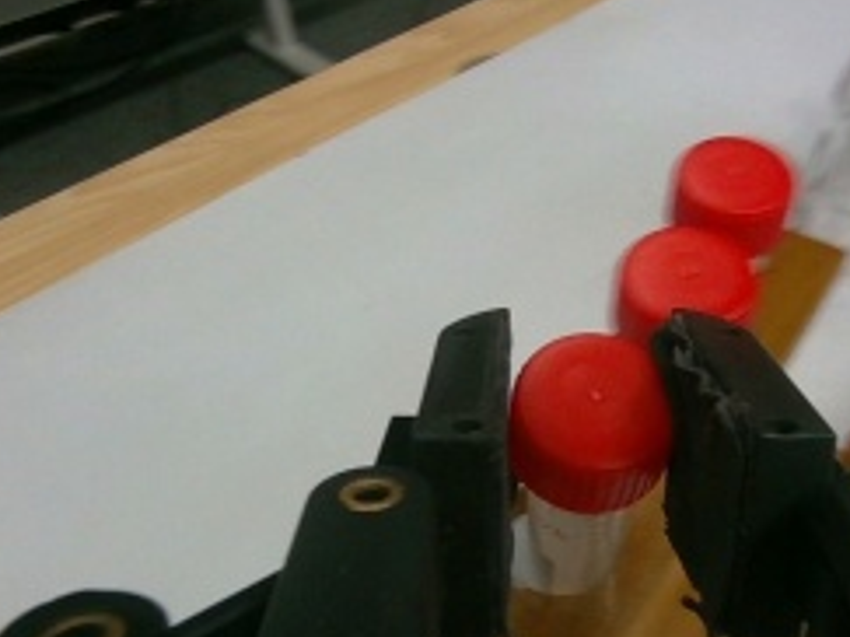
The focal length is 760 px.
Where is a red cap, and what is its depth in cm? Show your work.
Pixel: (592, 421)
Endpoints: (591, 334), (591, 512)
Size in pixels = 512 - 334 = 178 px
Real size ~ 2.1 cm
Distance = focal length * real size / size in pixels = 760 * 2.1 / 178 = 9.0 cm
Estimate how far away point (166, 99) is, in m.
1.641
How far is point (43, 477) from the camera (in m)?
0.245
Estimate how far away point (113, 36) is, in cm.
187.1
